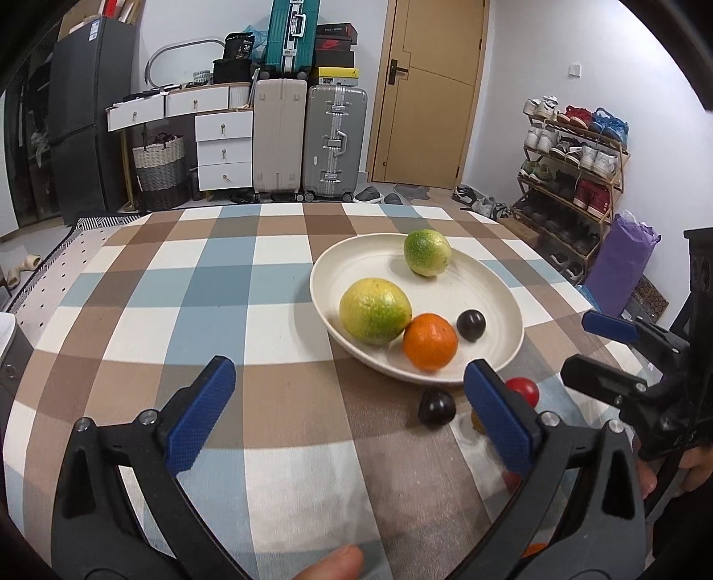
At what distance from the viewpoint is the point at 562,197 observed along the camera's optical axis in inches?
43.92

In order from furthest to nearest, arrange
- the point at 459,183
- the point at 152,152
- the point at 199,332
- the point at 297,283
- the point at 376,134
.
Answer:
the point at 459,183 > the point at 376,134 > the point at 152,152 > the point at 297,283 > the point at 199,332

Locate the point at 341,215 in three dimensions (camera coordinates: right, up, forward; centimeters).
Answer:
(-1.1, 9.7, 40.8)

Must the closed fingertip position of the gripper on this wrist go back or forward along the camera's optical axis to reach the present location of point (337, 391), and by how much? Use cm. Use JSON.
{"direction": "forward", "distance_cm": 4.3}

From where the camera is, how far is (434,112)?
6.214 feet

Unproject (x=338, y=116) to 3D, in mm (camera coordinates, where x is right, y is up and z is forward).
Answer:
(-55, 928, 1364)

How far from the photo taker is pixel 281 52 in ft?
3.622

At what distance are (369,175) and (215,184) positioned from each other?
4.048 ft

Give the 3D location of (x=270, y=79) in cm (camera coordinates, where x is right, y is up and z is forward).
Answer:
(-42.7, 109.4, 116.5)

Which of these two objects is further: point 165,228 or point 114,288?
point 165,228

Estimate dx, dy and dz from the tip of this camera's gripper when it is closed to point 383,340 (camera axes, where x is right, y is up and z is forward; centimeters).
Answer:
(2.4, -0.8, 5.6)

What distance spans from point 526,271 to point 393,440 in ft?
1.077

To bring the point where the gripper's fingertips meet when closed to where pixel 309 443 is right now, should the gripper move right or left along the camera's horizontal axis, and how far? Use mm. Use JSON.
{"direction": "left", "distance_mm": 23}

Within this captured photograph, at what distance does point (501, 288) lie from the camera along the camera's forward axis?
0.255 meters

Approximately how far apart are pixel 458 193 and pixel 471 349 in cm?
214.4

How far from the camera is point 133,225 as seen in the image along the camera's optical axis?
33.1cm

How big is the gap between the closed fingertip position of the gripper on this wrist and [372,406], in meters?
0.063

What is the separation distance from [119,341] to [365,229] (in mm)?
328

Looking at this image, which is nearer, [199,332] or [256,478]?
[256,478]

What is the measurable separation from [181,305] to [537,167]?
1826 mm

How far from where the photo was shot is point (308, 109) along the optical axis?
132.7cm

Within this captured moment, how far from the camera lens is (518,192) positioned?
1705mm

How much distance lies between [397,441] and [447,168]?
252.4cm

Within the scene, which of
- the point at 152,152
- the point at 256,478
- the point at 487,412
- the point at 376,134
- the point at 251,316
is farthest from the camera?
the point at 376,134

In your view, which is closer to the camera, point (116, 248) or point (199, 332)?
point (199, 332)

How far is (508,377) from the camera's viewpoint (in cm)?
19.0

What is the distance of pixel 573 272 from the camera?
44.82 inches
